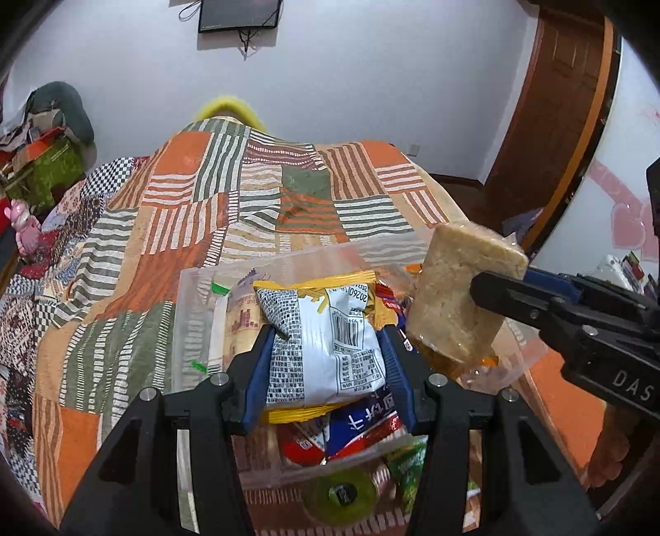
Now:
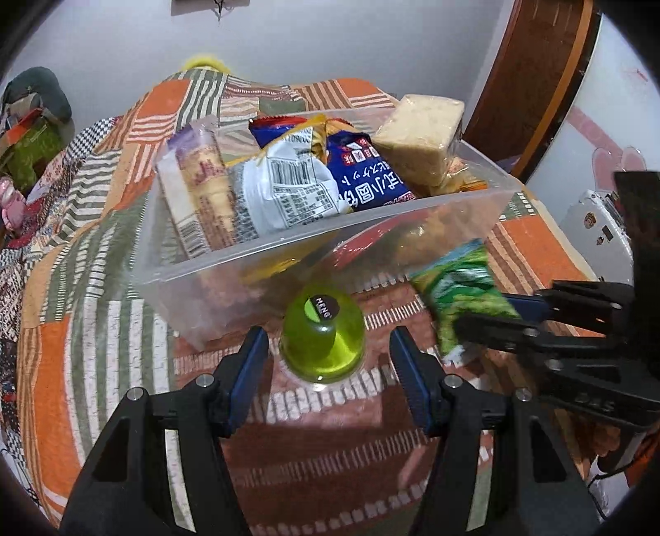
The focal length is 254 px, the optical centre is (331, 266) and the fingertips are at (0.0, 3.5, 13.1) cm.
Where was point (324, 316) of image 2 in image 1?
[344, 501]
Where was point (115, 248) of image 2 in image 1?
[135, 371]
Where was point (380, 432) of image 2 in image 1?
out of view
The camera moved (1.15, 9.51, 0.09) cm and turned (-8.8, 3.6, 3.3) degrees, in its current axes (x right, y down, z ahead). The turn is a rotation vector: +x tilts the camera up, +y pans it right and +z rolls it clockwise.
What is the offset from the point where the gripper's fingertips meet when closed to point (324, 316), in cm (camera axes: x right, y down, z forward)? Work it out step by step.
Same point in image 1: (344, 501)
Lens distortion: too large to triangulate
Depth: about 11.8 cm
Right of the camera = (x - centre x) * depth / focal length = (324 - 331) * 11.8 / 254 = -0.3 cm
Down from the camera = (y - centre y) * depth / focal length = (316 - 266) * 11.8 / 254 = 2.3 cm
Offset = (right, down, depth) - fingertips = (-0.3, 2.3, 11.8) - (0.0, 3.5, 13.1) = (-0.3, -1.2, -1.3) cm
Between the fingers? maybe
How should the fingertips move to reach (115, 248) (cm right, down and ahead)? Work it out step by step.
Same point in image 1: (135, 371)
Lens distortion: too large to triangulate
Depth: about 16.4 cm
Right of the camera: about -19.1 cm
Down from the camera: about -1.6 cm
Offset = (right, down, depth) - fingertips = (-19.1, -1.6, 16.4) - (0.0, 3.5, 13.1) = (-19.1, -5.1, 3.3) cm
Between the fingers? no
